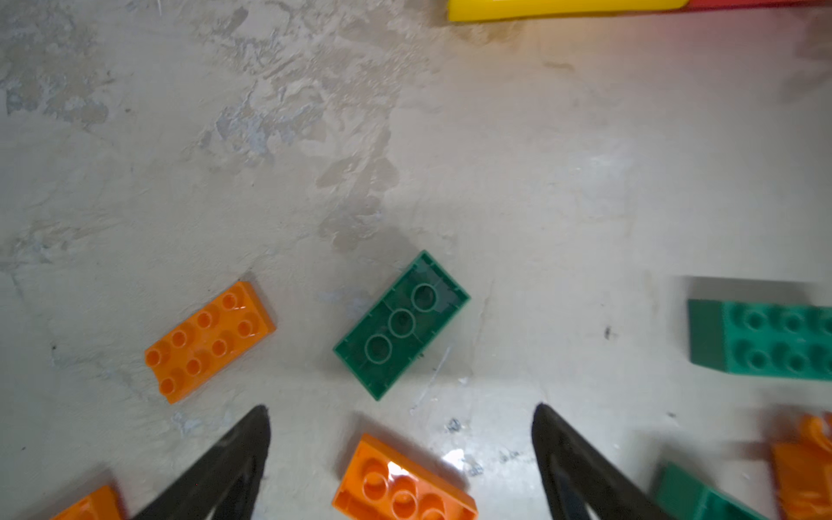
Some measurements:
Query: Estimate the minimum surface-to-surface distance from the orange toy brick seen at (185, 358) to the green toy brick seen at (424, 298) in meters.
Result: About 0.038 m.
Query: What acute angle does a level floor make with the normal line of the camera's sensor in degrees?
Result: About 85°.
